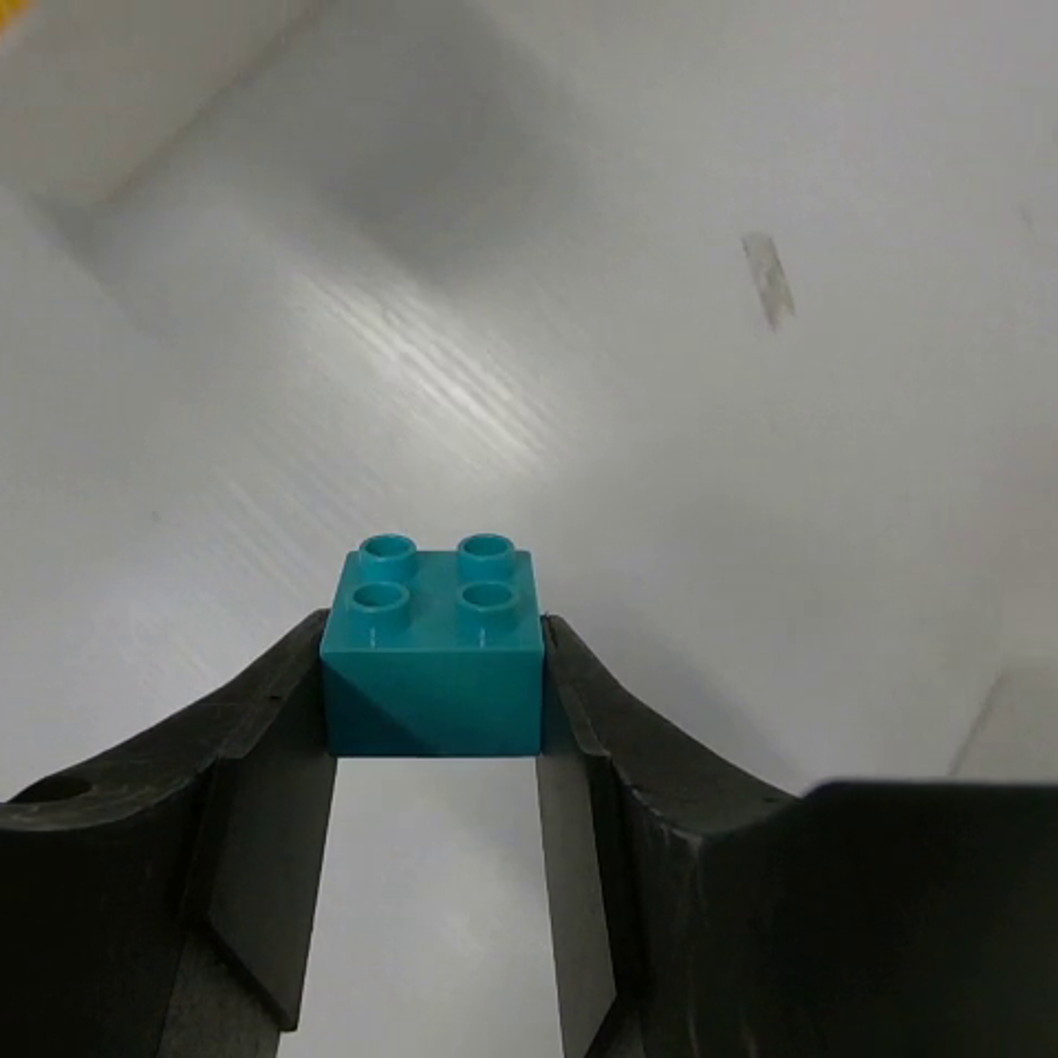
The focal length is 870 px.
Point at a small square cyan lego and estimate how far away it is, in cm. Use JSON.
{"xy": [435, 640], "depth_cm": 12.2}
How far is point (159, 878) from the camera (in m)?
0.062
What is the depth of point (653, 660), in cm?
29.6
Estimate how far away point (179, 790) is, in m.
0.073
